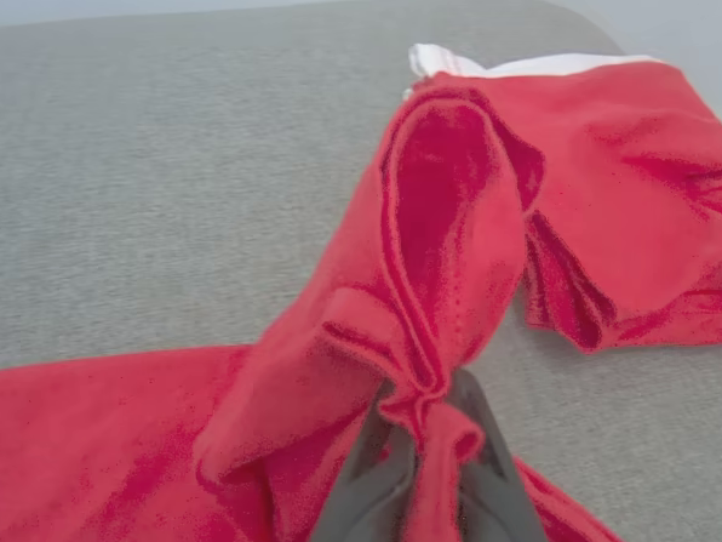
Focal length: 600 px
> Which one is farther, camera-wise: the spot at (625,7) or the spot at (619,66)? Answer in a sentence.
Between the spot at (619,66) and the spot at (625,7), the one that lies farther from the camera is the spot at (625,7).
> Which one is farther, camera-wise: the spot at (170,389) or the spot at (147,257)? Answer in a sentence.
Between the spot at (147,257) and the spot at (170,389), the one that lies farther from the camera is the spot at (147,257).
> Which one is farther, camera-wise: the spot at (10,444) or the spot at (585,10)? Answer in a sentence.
Between the spot at (585,10) and the spot at (10,444), the one that lies farther from the camera is the spot at (585,10).
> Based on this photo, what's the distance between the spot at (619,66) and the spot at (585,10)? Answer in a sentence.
The Euclidean distance from the spot at (619,66) to the spot at (585,10) measures 0.393 m.
